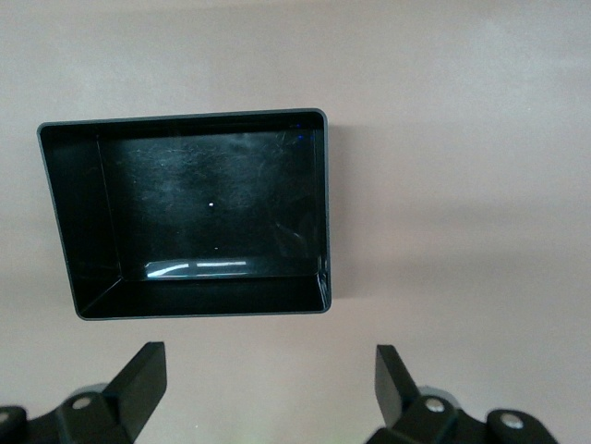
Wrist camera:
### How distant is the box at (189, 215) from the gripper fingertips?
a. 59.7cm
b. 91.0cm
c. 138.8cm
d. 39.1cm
d

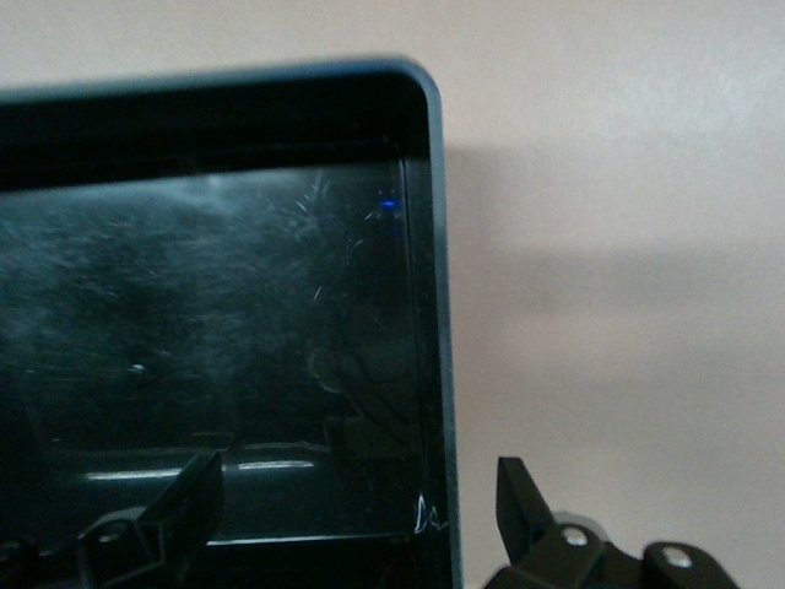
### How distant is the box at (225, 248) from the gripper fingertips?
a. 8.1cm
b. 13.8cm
b

